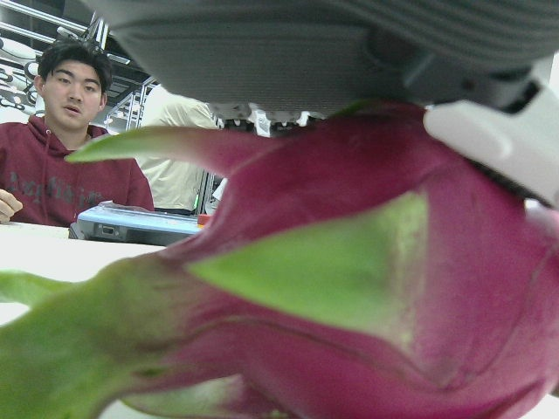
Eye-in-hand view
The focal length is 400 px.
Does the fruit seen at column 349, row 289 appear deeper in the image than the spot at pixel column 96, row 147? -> No
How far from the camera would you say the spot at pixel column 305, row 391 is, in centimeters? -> Roughly 8.8 cm from the viewpoint.
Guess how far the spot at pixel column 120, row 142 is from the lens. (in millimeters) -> I'd estimate 124 mm.
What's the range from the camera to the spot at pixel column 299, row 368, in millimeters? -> The camera is 86 mm from the spot at pixel column 299, row 368.
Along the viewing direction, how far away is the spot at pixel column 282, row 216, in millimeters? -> 89 mm.
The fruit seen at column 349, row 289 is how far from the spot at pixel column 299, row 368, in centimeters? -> It comes to 2.1 cm.
